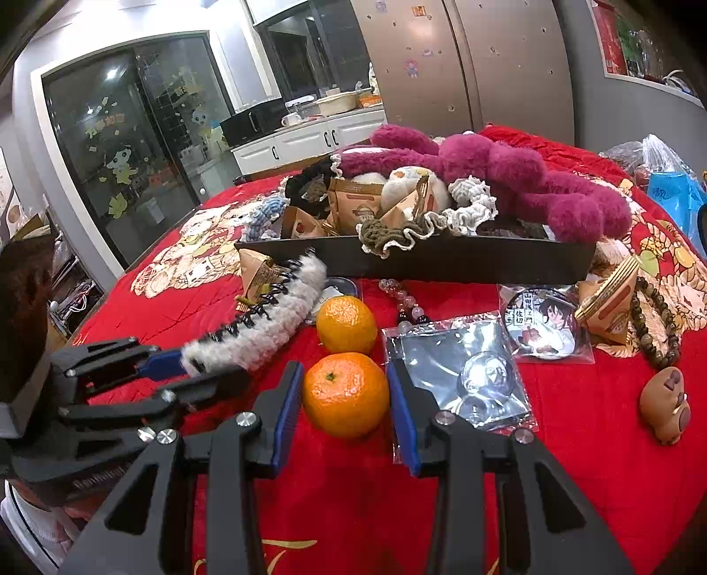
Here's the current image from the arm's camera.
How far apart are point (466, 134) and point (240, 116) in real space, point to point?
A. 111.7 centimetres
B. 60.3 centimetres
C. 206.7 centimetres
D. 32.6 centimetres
C
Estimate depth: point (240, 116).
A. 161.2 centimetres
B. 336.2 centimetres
A
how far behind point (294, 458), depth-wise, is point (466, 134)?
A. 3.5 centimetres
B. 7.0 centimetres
B
